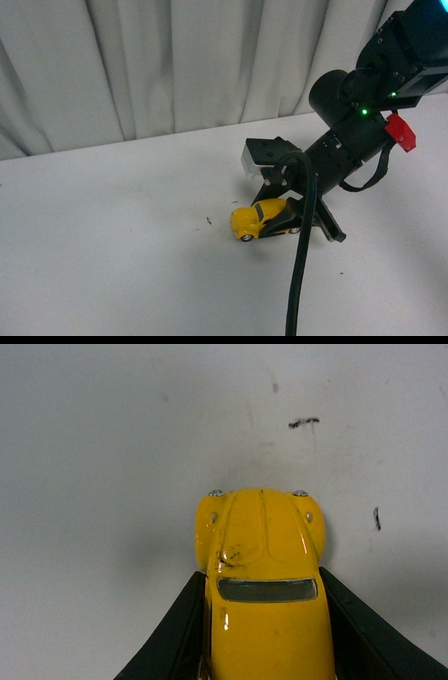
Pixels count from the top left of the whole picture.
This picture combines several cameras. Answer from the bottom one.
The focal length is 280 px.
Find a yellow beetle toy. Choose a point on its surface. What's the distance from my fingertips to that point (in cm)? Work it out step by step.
Where the fingertips would meet: pixel (245, 578), depth ≈ 10.0 cm
Yellow beetle toy: pixel (263, 582), depth ≈ 8.3 cm
Forward = object depth - fingertip depth = 8.3 - 10.0 = -1.7 cm
Right of the fingertips ≈ 0.4 cm
Down from the fingertips ≈ -0.3 cm
Total distance = √(forward² + right² + down²) = √((-1.7)² + 0.4² + (-0.3)²) = 1.8 cm
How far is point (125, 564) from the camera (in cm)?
11.3
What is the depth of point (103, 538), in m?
0.116
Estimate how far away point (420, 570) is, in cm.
11.7
